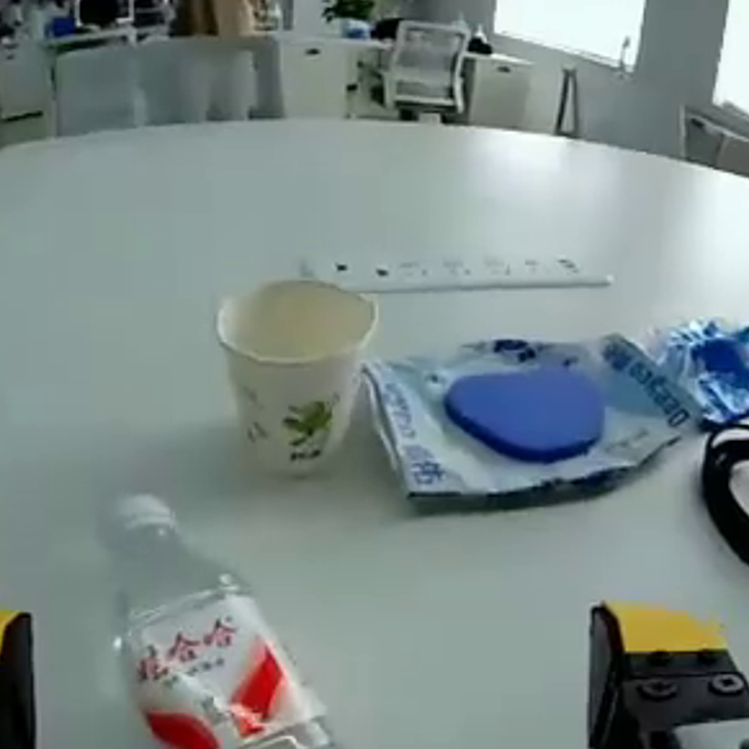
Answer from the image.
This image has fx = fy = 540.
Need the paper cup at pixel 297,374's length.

I make the paper cup at pixel 297,374 about 89 millimeters.

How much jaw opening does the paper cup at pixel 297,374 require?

That'd be about 62 millimeters.

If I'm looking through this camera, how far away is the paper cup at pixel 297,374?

Close to 222 millimeters.

